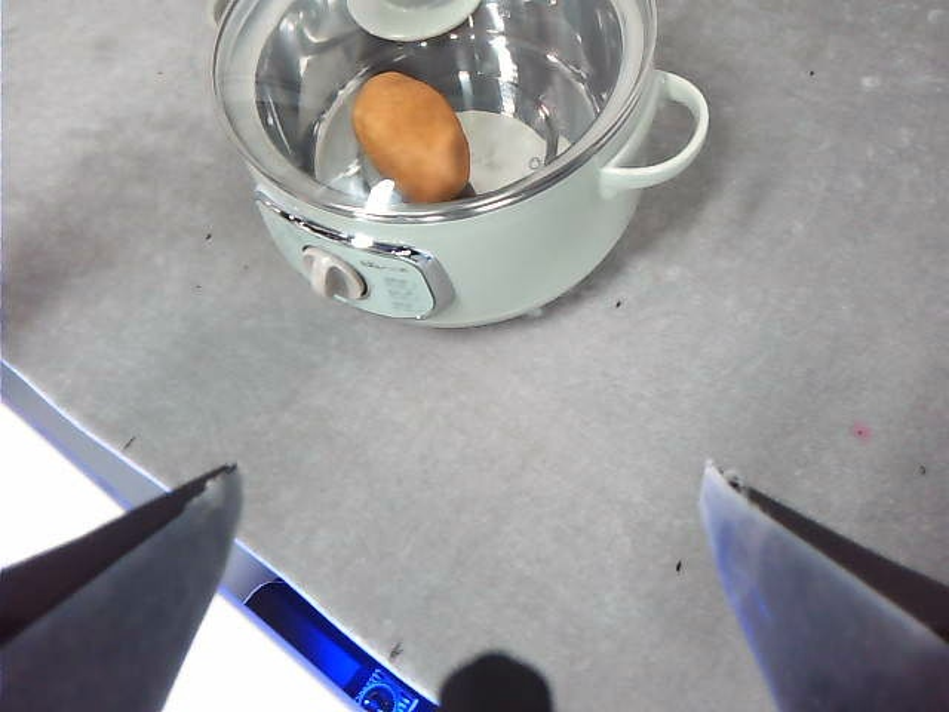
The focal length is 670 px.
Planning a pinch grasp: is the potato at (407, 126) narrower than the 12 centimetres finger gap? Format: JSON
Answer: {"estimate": true}
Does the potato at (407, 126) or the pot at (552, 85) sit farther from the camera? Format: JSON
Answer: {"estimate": "pot"}
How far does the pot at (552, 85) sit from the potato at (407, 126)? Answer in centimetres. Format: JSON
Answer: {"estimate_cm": 13.4}
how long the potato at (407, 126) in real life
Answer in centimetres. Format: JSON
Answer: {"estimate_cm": 7.9}
